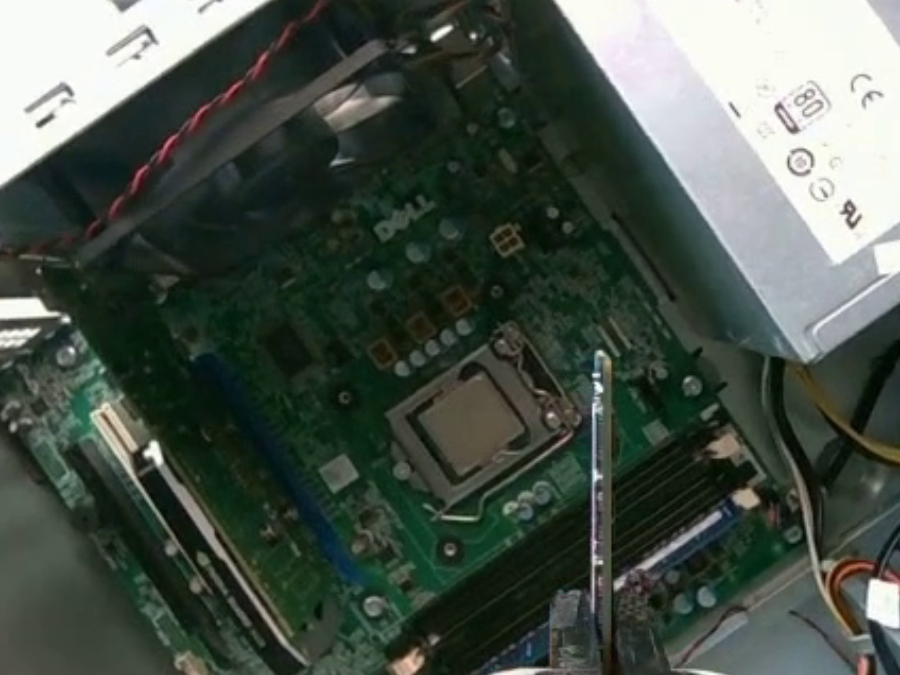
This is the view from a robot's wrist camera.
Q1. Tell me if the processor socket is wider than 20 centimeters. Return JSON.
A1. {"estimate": false}

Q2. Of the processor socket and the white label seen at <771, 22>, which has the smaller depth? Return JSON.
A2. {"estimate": "white label"}

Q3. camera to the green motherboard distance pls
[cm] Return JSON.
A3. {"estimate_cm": 34.1}

